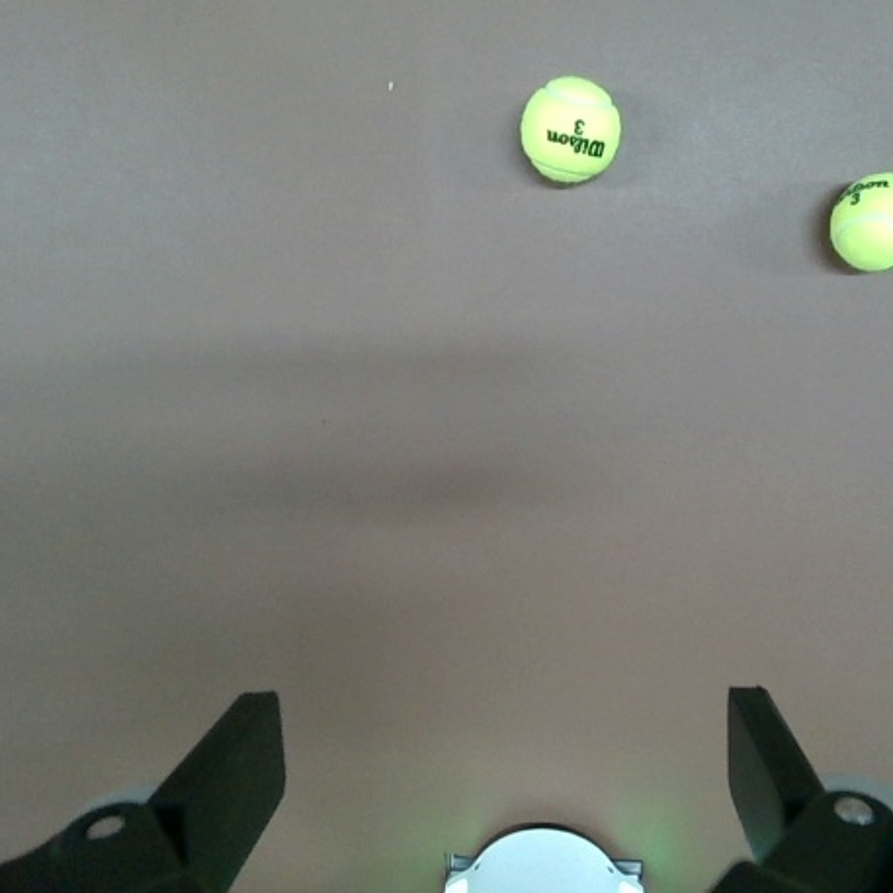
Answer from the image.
1. The tennis ball at (571, 122) — how wide is it in reality? Roughly is fine. Tell me briefly.
About 3 in, judging by the image.
